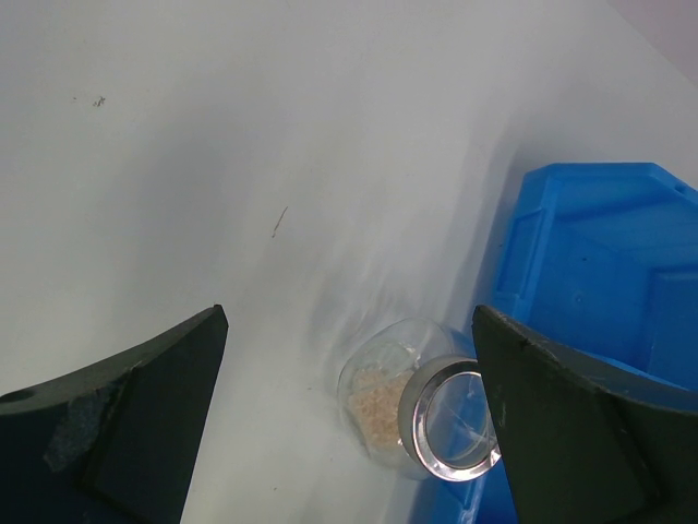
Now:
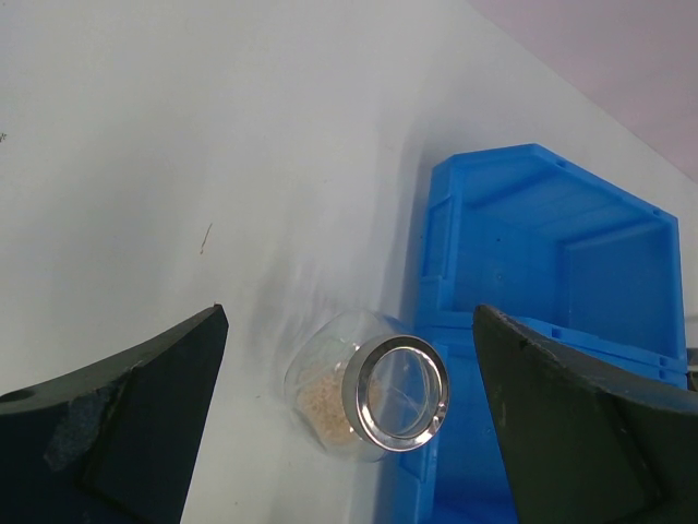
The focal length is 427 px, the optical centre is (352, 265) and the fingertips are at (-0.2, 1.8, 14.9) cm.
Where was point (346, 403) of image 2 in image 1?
[401, 419]
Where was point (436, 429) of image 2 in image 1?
[491, 464]
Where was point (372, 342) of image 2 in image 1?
[438, 360]
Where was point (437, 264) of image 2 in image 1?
[516, 281]
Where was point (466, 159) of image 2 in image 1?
[567, 171]
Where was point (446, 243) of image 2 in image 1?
[529, 260]
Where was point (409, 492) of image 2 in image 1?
[449, 515]
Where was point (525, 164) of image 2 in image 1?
[636, 184]
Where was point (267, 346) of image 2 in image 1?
[325, 339]
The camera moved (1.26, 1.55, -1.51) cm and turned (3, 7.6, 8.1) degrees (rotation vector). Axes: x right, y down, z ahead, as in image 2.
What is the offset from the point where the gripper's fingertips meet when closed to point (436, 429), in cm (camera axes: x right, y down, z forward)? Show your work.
In image 1: (491, 464)
Lens distortion: small
Corrected for the turn = (491, 464) rotated by (-3, -7.6, -8.1) degrees = (461, 466)
Shift in y = 466 - 429 = 37 px
Pixels from centre = 466 - 265 = 201 px
Depth = (focal length * move down - pixels from centre * move ahead) / shift = (427 * 1.55 - 201 * (-1.51)) / 37 = (661.85 - (-303.51)) / 37 = 965.36 / 37 = 26.1 cm
Right of the camera = (x - centre x) * depth / focal length = (436 - 352) * 26.1 / 427 = 5.1 cm
Down from the camera = (y - centre y) * depth / focal length = (429 - 265) * 26.1 / 427 = 10.0 cm
From the fingertips = (right, down, depth) - fingertips = (5.1, 10.0, 26.1) - (-0.2, 1.8, 14.9) = (5.3, 8.2, 11.2) cm
Between the fingers? no
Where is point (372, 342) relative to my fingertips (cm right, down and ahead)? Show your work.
In image 1: (438, 360)
Lens distortion: small
Corrected for the turn = (438, 360) rotated by (-3, -7.6, -8.1) degrees = (395, 373)
Shift in y = 373 - 342 = 31 px
Pixels from centre = 373 - 265 = 108 px
Depth = (focal length * move down - pixels from centre * move ahead) / shift = (427 * 1.55 - 108 * (-1.51)) / 31 = (661.85 - (-163.08)) / 31 = 824.93 / 31 = 26.6 cm
Right of the camera = (x - centre x) * depth / focal length = (372 - 352) * 26.6 / 427 = 1.2 cm
Down from the camera = (y - centre y) * depth / focal length = (342 - 265) * 26.6 / 427 = 4.8 cm
From the fingertips = (right, down, depth) - fingertips = (1.2, 4.8, 26.6) - (-0.2, 1.8, 14.9) = (1.4, 3.0, 11.7) cm
Between the fingers? no
